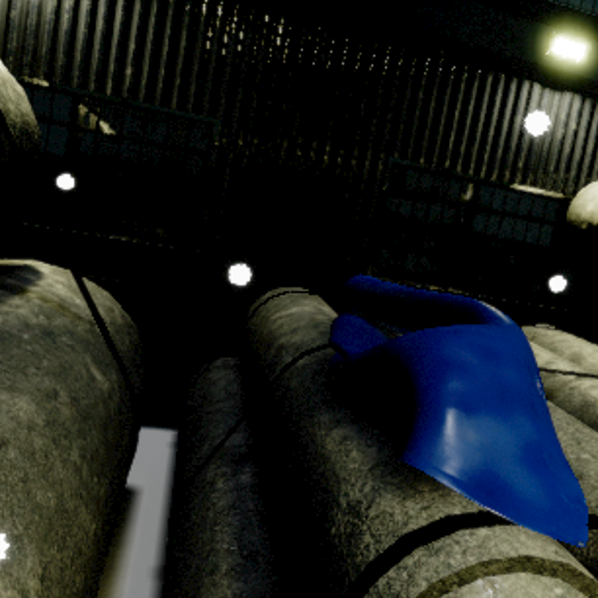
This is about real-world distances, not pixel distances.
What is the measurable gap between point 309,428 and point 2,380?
1.53m

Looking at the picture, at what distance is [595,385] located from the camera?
15.8 feet

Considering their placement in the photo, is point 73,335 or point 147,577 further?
point 147,577

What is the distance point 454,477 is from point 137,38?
608 centimetres

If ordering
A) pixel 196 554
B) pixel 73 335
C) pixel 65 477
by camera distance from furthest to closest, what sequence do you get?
1. pixel 73 335
2. pixel 196 554
3. pixel 65 477

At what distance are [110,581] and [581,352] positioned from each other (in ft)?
16.5

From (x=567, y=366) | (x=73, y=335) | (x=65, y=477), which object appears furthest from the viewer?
(x=567, y=366)

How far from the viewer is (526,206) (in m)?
7.91

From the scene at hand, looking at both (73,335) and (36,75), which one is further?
(36,75)

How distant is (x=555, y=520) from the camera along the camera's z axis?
2230 millimetres

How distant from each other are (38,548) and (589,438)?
8.98 feet

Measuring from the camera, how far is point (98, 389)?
389 centimetres

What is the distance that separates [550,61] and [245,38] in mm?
3758

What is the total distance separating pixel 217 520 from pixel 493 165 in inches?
220

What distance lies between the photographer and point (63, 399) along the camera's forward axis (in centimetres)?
337

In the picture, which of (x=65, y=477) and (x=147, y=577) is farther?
(x=147, y=577)

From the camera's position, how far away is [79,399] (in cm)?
354

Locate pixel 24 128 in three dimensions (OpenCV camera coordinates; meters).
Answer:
(-1.98, -1.27, 4.87)

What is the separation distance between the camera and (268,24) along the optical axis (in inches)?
274

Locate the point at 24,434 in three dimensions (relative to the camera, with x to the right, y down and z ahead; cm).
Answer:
(-113, 57, 280)

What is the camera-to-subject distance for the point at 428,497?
2.43 meters

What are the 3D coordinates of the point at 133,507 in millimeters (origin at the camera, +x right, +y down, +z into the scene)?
(-1383, 1794, 5668)

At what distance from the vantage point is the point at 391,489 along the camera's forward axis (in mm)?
2571
